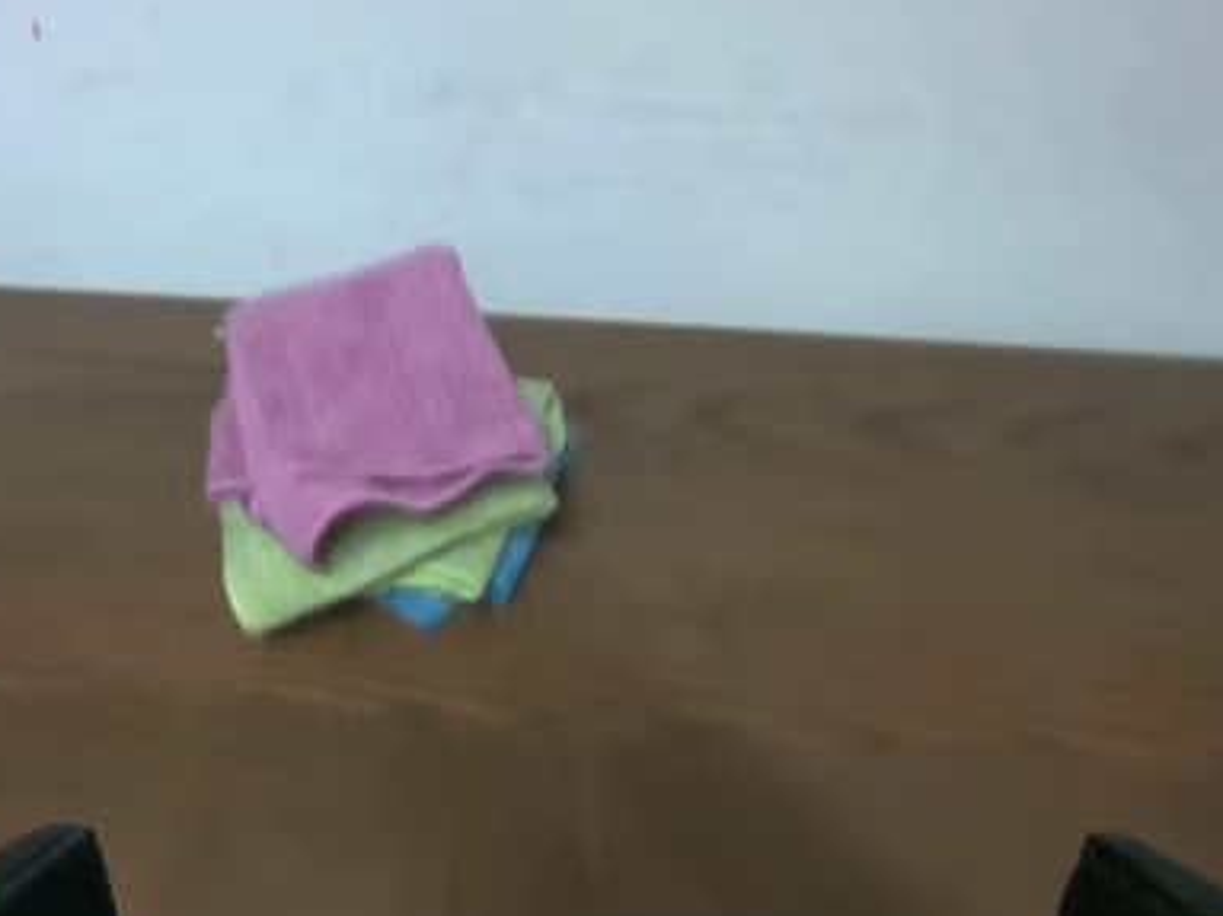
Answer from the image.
[request] Hey, how wide's the cloth seen at (372, 416)?
[reply] approx. 14.8 centimeters
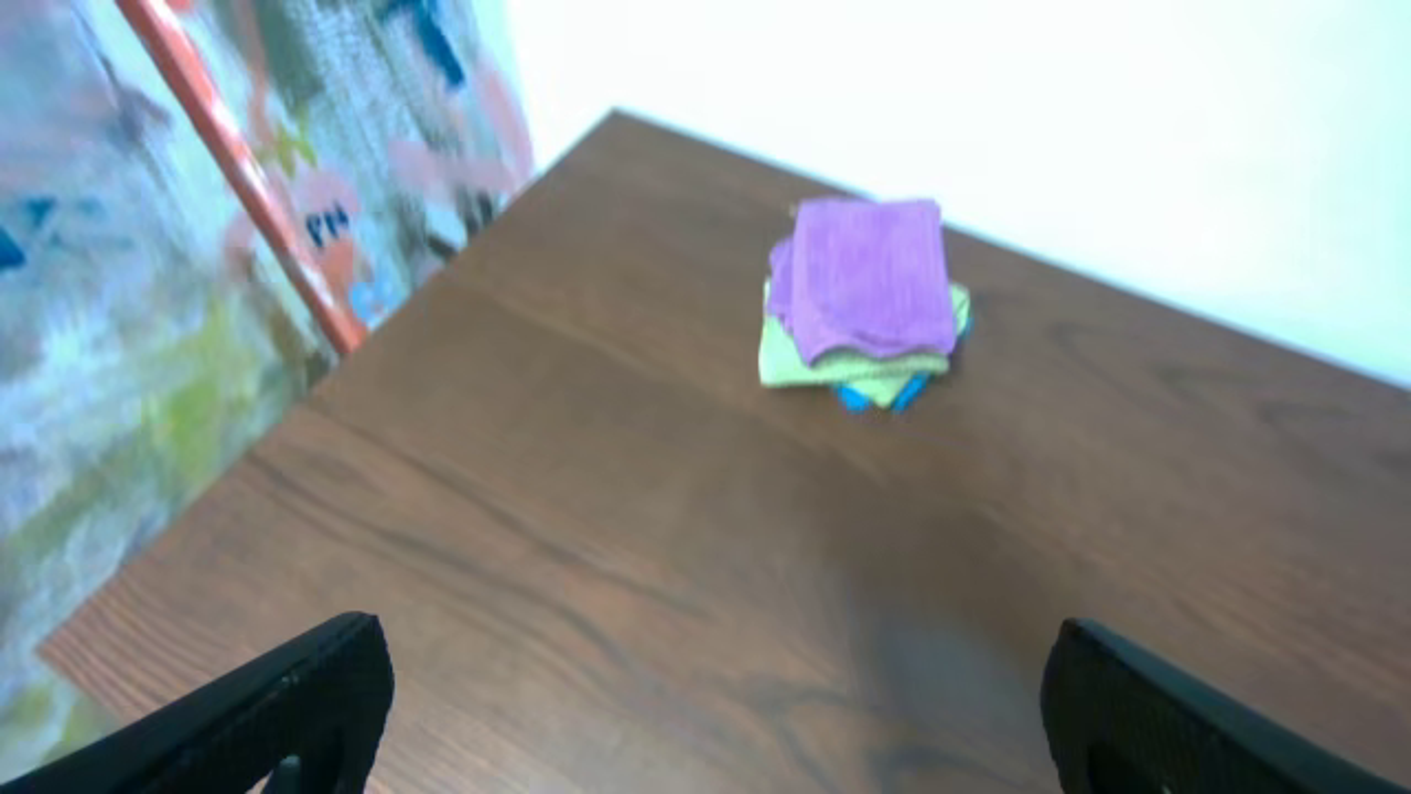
[request] Hey, how wide's the purple cloth seen at (865, 287)?
[reply] approx. 14.6 centimeters
